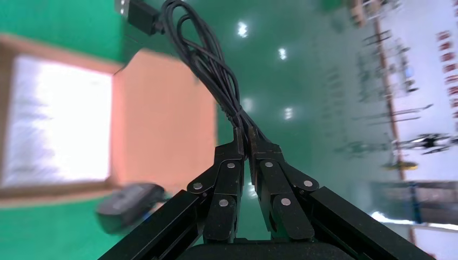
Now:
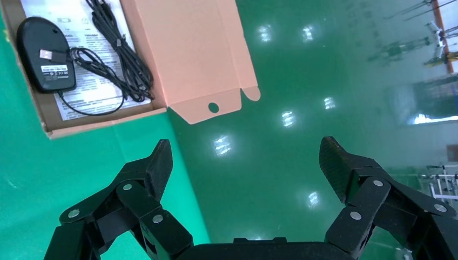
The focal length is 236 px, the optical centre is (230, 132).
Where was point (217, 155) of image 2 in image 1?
hidden
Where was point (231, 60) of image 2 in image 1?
[201, 147]
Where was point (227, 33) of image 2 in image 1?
[203, 121]
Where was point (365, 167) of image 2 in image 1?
on the gripper
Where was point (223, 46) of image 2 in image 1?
[196, 132]
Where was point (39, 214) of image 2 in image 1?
out of view
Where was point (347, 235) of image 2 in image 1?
on the gripper
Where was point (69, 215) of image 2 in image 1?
on the gripper
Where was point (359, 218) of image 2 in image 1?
on the gripper
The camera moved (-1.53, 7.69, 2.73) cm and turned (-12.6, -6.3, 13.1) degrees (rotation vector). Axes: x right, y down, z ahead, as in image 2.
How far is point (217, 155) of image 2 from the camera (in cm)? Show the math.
Same point in image 1: hidden, so can't triangulate
Estimated depth: about 56.0 cm
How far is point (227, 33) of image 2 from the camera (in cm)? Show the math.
Same point in image 1: (203, 121)
Lens distortion: small
With the camera's turn undone = (203, 121) rotated by (12.6, 6.3, -13.1) degrees = (221, 72)
Parallax in y = 72 - 33 = 39 px
Pixels from centre = 72 - 132 = -60 px
Depth = (focal length * move down - pixels from centre * move ahead) / parallax = (236 * 7.69 - (-60) * 2.73) / 39 = (1814.84 - (-163.8)) / 39 = 1978.64 / 39 = 50.7 cm
